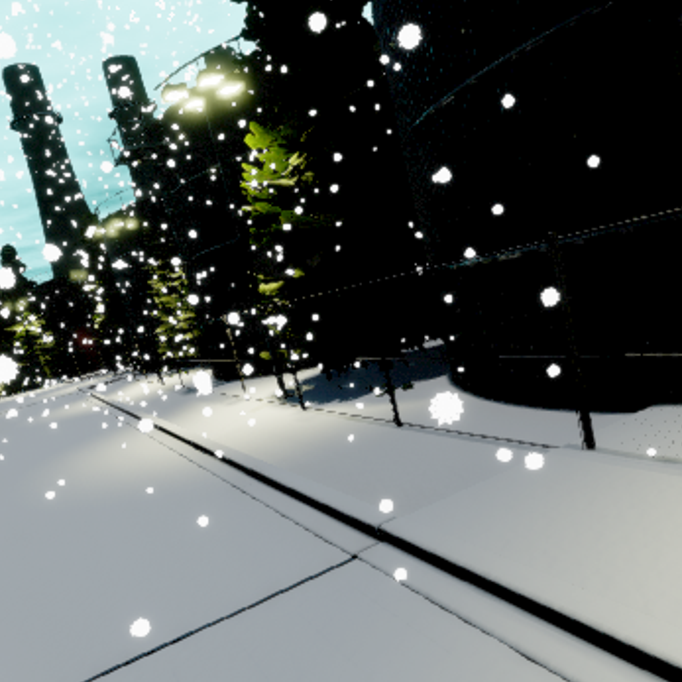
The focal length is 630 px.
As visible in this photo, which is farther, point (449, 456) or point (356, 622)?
point (449, 456)

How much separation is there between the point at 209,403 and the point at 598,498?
760 inches

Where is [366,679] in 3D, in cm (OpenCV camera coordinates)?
(22, 294, 516)

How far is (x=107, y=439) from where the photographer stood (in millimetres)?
22261

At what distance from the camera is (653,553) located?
18.6ft

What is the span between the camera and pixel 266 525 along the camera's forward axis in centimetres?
952

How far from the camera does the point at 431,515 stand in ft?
25.4

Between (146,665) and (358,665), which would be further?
(146,665)

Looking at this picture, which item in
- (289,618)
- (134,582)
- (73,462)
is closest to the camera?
(289,618)

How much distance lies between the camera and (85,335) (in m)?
76.9

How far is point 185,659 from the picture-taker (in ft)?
20.1

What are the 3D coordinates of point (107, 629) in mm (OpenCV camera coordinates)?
(-2854, 3546, 7228)

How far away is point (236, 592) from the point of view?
292 inches

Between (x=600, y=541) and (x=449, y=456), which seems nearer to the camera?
(x=600, y=541)

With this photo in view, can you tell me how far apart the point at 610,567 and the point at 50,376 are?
78178 mm

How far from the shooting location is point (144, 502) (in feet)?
41.3

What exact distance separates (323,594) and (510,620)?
7.42 ft

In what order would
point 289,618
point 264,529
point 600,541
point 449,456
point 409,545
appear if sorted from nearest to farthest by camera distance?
point 600,541 → point 289,618 → point 409,545 → point 264,529 → point 449,456

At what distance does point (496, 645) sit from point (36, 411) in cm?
4346

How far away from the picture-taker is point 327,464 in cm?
1225

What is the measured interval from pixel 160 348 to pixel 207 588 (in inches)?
1475

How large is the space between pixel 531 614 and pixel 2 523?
1259cm

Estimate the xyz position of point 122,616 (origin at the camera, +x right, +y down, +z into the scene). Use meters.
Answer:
(-2.75, 3.49, 7.49)
